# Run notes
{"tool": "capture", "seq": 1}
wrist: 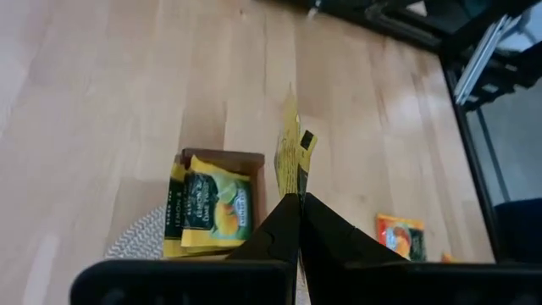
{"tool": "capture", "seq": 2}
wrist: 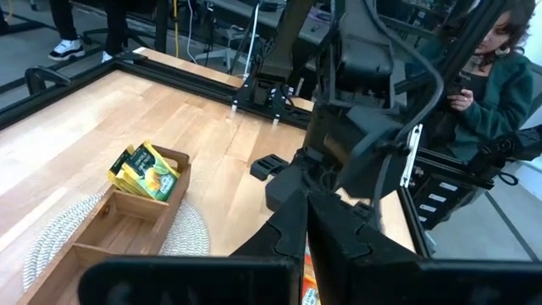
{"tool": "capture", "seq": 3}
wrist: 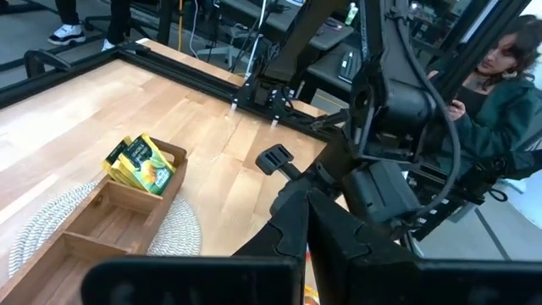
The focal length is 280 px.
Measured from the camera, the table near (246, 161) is 540 mm away.
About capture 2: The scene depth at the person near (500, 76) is 1191 mm.
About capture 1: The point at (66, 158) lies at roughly 247 mm from the camera.
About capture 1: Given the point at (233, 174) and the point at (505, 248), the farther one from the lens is the point at (505, 248).
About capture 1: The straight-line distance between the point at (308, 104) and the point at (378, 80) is 158 mm.
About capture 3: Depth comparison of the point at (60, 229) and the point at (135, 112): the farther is the point at (135, 112).
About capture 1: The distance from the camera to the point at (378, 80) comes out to 456 mm.
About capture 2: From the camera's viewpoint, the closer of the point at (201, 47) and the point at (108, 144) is the point at (108, 144).
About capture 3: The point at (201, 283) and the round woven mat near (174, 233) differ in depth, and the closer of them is the point at (201, 283).
